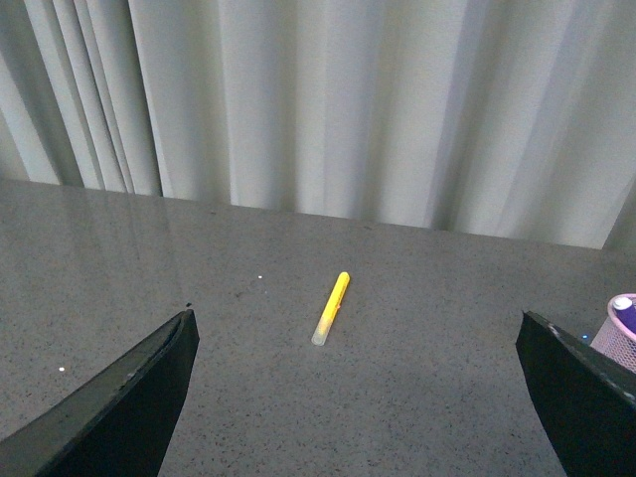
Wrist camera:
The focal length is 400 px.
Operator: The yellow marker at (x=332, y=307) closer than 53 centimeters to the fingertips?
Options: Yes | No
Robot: Yes
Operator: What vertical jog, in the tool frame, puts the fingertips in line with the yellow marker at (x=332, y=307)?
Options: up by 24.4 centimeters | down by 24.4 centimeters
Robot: down by 24.4 centimeters
